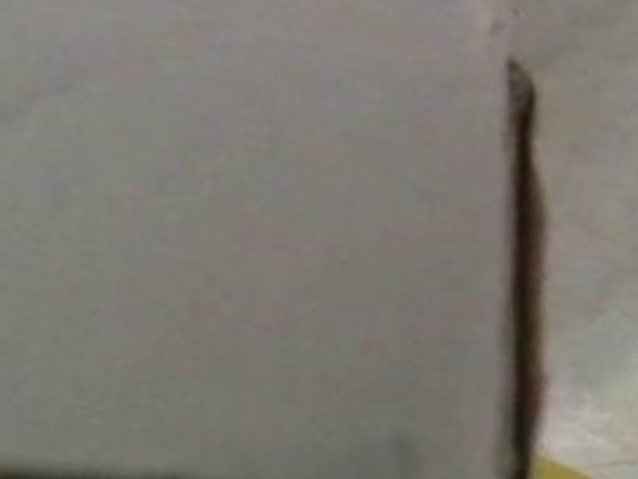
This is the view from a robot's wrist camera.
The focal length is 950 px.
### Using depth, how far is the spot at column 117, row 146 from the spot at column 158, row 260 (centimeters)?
1.6 centimeters.

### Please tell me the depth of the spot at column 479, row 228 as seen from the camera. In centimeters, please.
12.0 centimeters.

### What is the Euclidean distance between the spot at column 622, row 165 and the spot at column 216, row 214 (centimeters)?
5.2 centimeters.

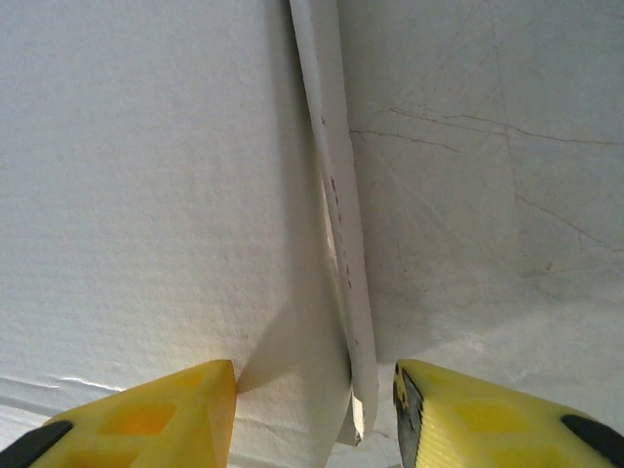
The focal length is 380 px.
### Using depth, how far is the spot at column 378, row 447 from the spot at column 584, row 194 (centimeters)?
11.7 centimeters.

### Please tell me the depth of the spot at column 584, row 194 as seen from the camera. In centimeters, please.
9.2 centimeters.

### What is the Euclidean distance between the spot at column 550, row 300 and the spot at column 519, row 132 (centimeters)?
4.7 centimeters.

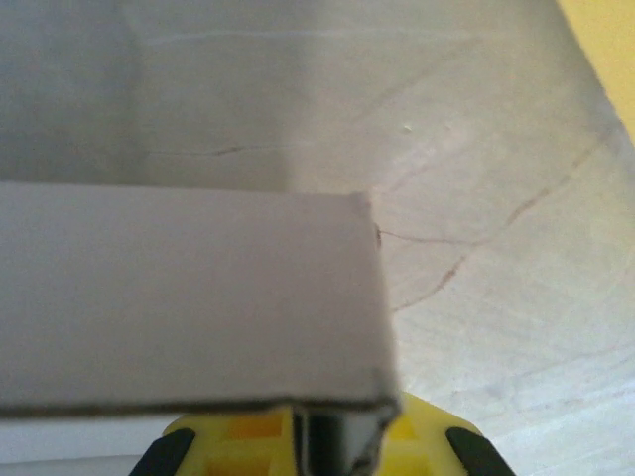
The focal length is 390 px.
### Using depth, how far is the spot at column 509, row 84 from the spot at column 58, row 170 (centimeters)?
8.4 centimeters.

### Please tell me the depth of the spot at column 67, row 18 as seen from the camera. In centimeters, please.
5.8 centimeters.

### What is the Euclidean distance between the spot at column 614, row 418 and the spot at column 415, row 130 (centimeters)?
15.9 centimeters.

